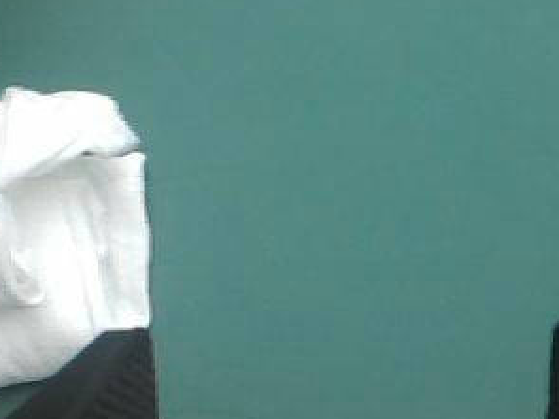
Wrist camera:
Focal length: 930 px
[request] What's the camera depth reading for the spot at pixel (x=350, y=70)?
[reply] 47.6 cm
[request] How far off is the spot at pixel (x=57, y=46) from whoever took this picture?
[reply] 47.5 cm
[request] Estimate the camera's range to the spot at pixel (x=327, y=163).
[reply] 46.0 cm
